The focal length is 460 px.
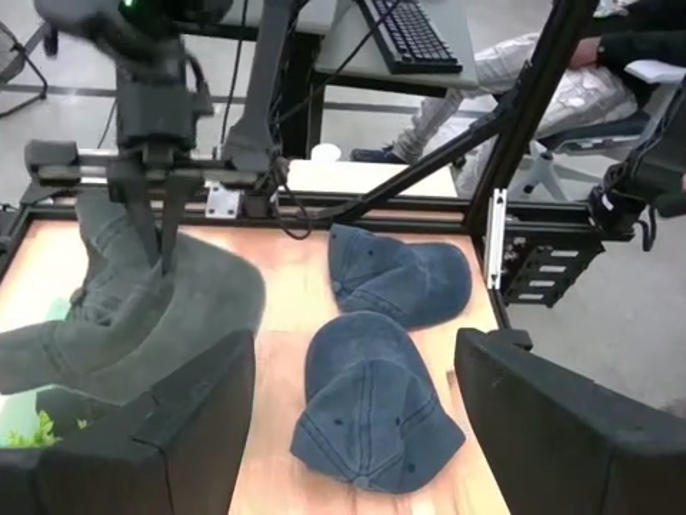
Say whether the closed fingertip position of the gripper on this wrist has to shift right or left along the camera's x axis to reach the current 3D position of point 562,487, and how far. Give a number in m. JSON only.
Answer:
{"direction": "right", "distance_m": 0.031}

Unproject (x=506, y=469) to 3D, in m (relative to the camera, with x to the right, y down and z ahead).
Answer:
(0.030, 0.039, 0.086)

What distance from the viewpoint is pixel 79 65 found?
2.674m

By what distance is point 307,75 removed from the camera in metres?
1.051

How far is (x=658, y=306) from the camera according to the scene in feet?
6.511

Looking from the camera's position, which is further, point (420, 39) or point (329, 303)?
point (420, 39)

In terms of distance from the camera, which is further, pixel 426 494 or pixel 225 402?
pixel 426 494

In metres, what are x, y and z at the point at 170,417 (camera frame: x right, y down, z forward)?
(-0.024, 0.023, 0.063)

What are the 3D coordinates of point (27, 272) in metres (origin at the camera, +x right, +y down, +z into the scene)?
(-0.464, 0.022, 0.643)

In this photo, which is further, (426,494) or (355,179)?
(355,179)

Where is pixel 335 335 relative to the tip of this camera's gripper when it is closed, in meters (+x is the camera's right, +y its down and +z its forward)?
(-0.012, 0.077, 0.468)

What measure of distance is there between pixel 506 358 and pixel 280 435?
510 mm

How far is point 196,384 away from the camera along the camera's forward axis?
0.075m

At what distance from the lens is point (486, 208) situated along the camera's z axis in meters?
0.769

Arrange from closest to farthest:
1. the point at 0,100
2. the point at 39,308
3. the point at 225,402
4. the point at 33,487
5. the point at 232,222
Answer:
the point at 33,487
the point at 225,402
the point at 39,308
the point at 232,222
the point at 0,100

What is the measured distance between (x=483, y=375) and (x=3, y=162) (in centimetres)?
259.9

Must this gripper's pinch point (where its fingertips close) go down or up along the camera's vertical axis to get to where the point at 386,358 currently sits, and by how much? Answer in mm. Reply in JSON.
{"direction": "down", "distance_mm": 97}

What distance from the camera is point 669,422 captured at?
0.065 meters

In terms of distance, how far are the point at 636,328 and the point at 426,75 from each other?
4.765 feet

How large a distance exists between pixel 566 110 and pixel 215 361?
189.4 centimetres

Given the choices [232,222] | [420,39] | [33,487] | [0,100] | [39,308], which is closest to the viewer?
[33,487]

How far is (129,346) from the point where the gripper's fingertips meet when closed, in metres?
0.293

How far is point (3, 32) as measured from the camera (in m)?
2.118

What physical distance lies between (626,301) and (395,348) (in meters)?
1.791

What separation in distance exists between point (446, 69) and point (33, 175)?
36.23 inches

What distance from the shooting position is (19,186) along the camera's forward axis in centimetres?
197.4

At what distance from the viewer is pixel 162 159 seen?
34.7cm
